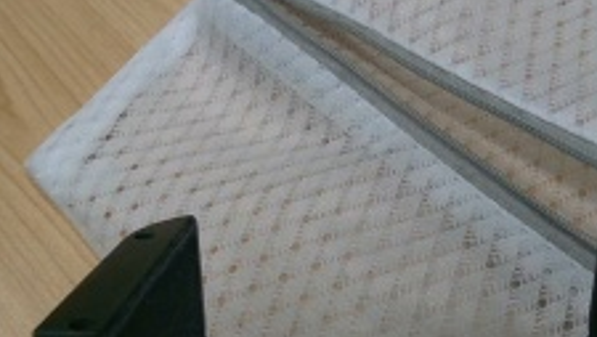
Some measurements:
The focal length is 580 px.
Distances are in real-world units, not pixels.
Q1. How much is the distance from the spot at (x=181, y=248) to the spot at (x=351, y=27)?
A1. roughly 0.096 metres

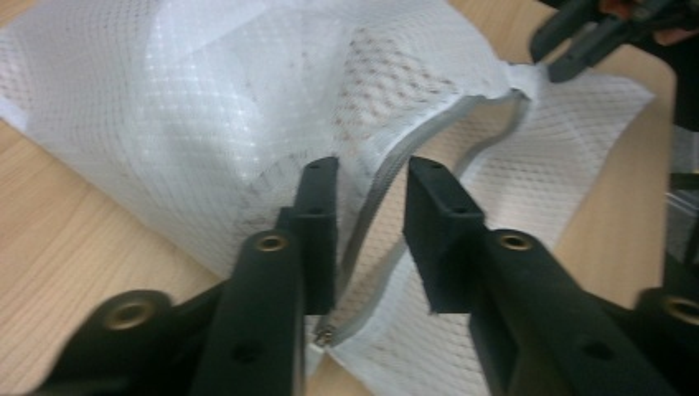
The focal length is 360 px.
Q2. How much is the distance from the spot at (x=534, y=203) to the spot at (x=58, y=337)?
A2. roughly 0.292 metres

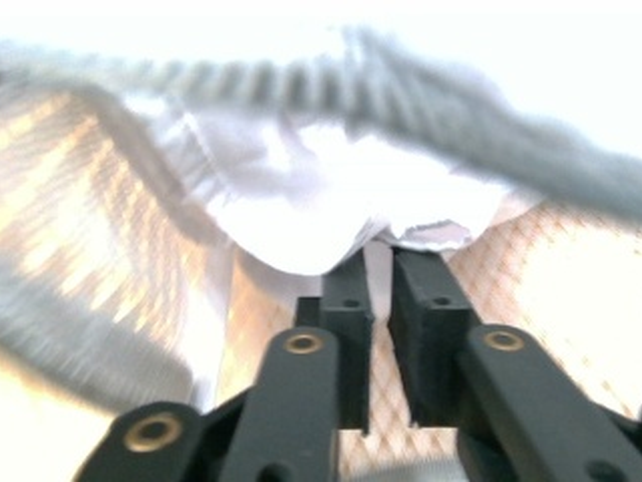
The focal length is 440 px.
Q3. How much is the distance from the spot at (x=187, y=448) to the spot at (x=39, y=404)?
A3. roughly 0.135 metres

